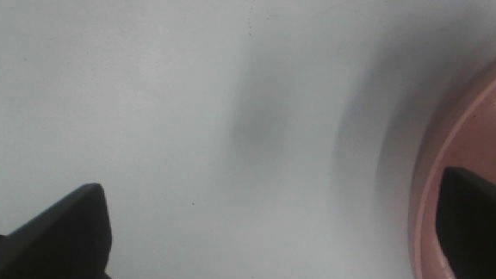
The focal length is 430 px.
left/right shift for the pink plate at pixel (471,145) = 11.6 centimeters to the right
the pink plate at pixel (471,145) along-axis offset from the gripper tips = 11.0 centimeters
